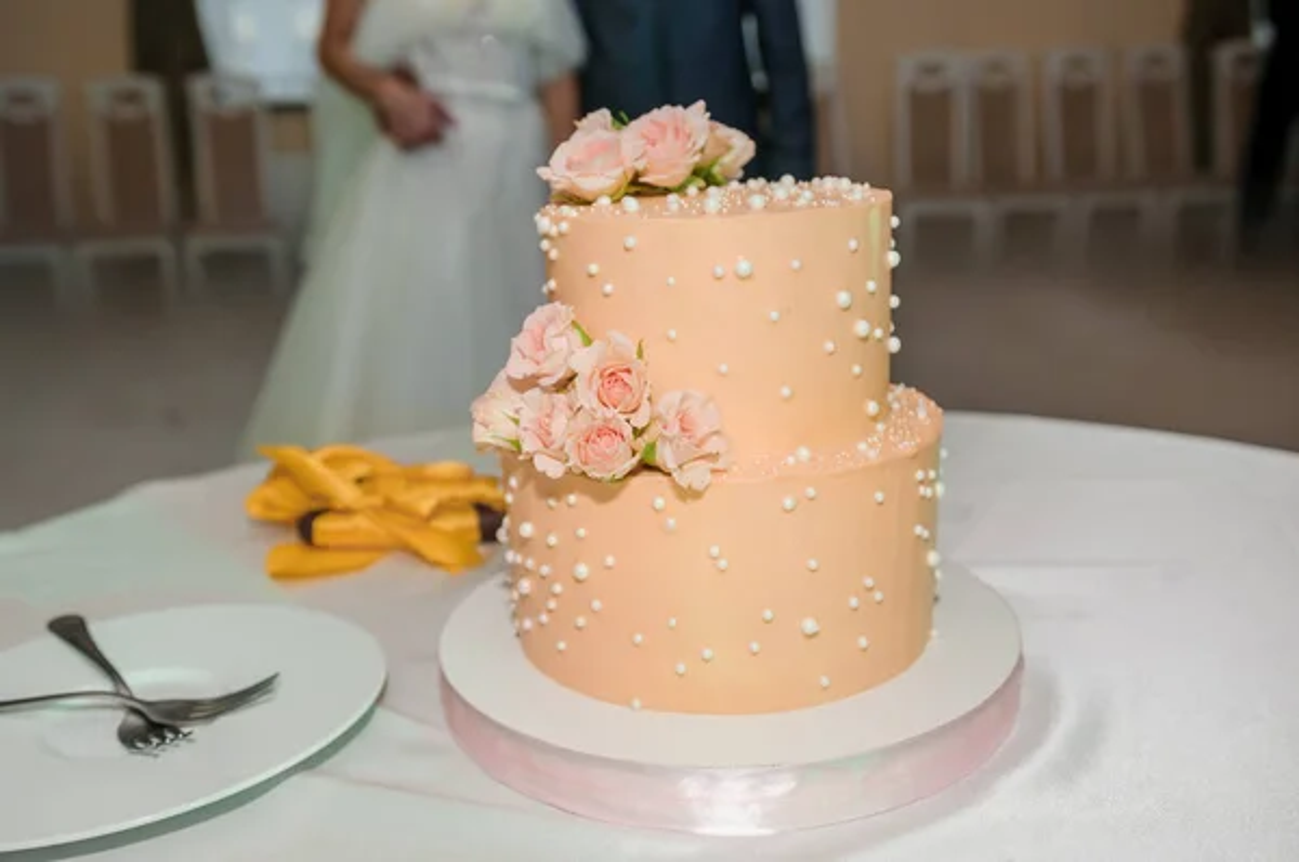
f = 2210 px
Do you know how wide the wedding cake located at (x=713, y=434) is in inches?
I'd say 8.4 inches.
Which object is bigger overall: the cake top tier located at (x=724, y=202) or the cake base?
The cake base is the larger one.
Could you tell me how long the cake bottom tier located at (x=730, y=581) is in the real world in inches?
Somewhere around 7.8 inches.
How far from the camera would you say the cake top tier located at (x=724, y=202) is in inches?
About 42.0 inches from the camera.
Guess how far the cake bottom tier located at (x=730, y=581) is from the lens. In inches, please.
It's roughly 40.2 inches from the lens.
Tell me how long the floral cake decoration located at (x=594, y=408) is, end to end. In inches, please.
around 4.4 inches
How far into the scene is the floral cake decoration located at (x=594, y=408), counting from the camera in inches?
39.5 inches, roughly.
